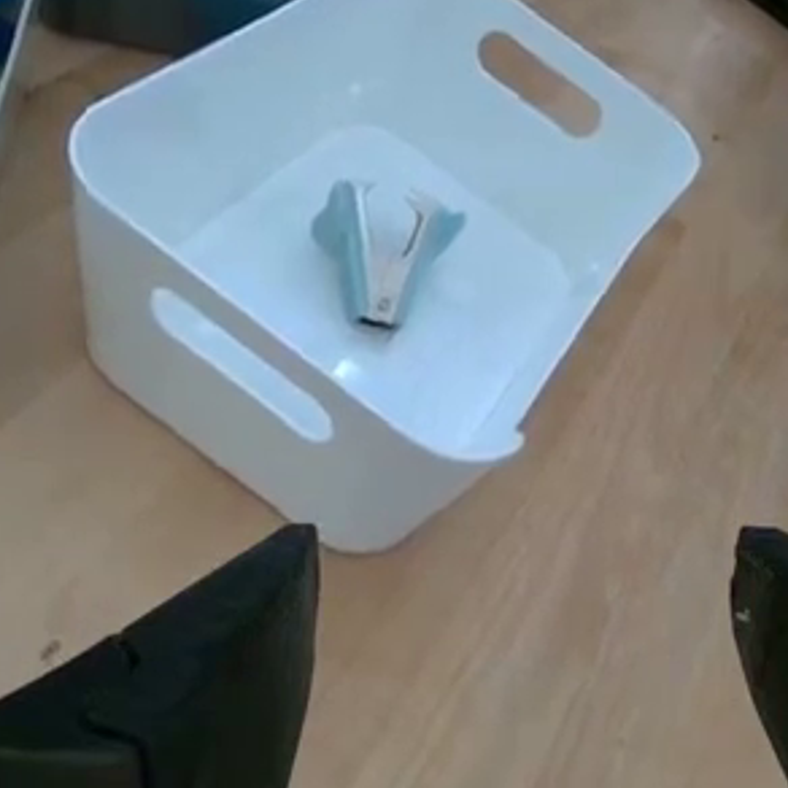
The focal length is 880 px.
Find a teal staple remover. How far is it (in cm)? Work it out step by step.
Position in the image: (381, 257)
Edges: (316, 216), (425, 276)
Apparent size = sqrt((425 - 316)^2 + (276 - 216)^2) = 124 px
Actual size: about 4.7 cm
Distance = focal length * actual size / apparent size = 880 * 4.7 / 124 = 33.4 cm
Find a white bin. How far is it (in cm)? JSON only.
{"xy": [357, 419], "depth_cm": 20.9}
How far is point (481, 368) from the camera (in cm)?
32.8
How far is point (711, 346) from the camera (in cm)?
39.4
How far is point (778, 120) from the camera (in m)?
0.54
